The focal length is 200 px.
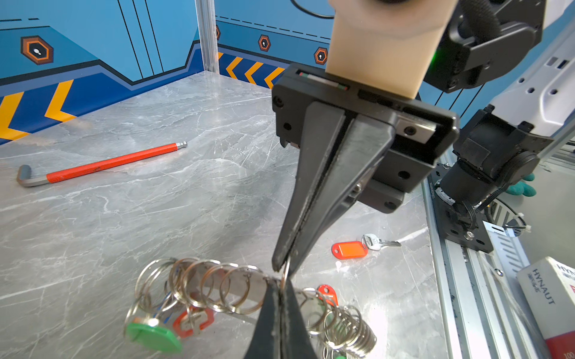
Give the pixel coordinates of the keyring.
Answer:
[217,287]

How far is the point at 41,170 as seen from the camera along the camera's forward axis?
31.6 centimetres

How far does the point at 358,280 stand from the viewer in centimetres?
24.7

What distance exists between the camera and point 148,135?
0.41m

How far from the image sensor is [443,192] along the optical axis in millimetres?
356

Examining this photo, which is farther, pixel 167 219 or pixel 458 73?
pixel 167 219

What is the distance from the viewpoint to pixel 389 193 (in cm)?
13.3

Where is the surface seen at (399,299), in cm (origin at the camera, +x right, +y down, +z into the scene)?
(14.0, 13.7, 23.7)

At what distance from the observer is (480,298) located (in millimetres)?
252

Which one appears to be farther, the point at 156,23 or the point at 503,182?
the point at 156,23

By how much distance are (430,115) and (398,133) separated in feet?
0.06

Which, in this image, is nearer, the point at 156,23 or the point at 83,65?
the point at 83,65

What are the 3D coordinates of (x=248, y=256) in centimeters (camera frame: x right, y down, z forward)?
(-4.0, 9.5, 25.4)

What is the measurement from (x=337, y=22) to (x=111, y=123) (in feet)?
1.67

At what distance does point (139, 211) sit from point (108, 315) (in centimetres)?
12.2

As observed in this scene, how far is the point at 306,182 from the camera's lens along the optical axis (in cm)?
9.7

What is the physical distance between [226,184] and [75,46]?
1.453 ft

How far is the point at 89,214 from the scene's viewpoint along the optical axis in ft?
0.89
